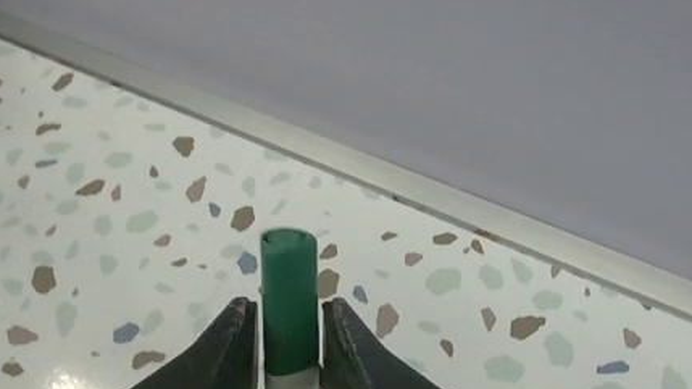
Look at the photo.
Compute the real length of the green cap. In millimetres, please. No need to be exact.
Around 31 mm long.
How wide is the green cap from the gripper's point of view, in millimetres? No need to be exact.
11 mm
Depth to the green cap, please. In millimetres, please. No need to be exact.
It's about 130 mm away.
